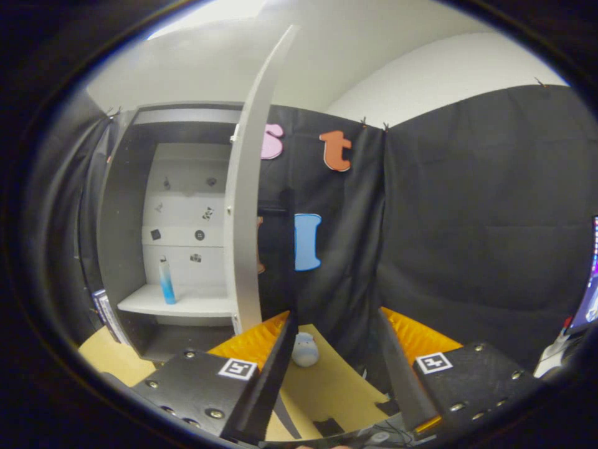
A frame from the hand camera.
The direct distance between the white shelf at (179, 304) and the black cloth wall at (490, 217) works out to 107.4cm.
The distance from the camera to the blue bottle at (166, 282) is 44.9cm.
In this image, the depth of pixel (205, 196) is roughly 72.3cm.
